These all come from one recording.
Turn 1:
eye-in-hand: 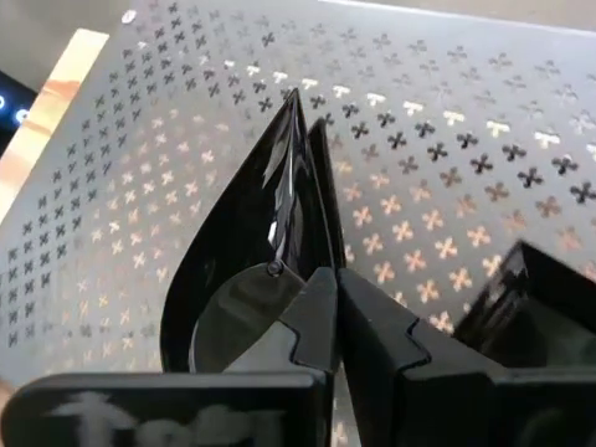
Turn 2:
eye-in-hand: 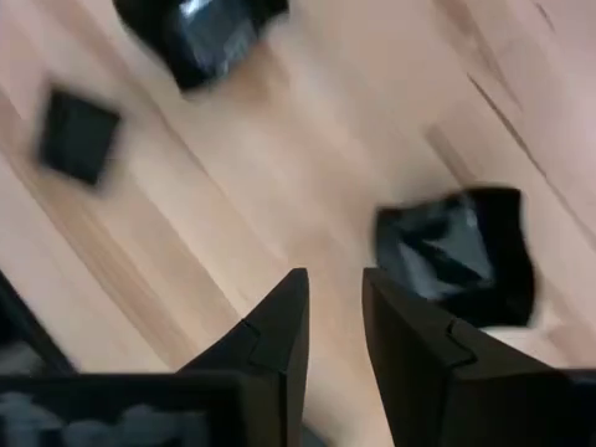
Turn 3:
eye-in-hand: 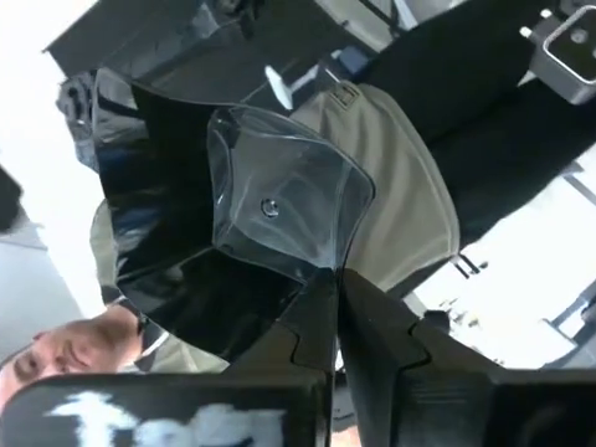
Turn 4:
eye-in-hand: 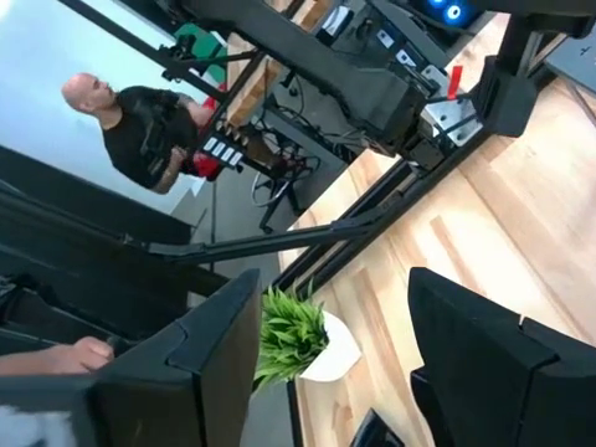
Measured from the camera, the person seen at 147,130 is 1.64 m away.
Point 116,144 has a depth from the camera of 1.64 m.
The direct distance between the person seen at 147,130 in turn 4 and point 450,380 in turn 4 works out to 1.73 m.
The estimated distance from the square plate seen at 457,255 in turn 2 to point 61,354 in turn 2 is 0.31 m.
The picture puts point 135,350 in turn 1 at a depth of 0.17 m.
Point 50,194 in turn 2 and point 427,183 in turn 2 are 0.28 m apart.
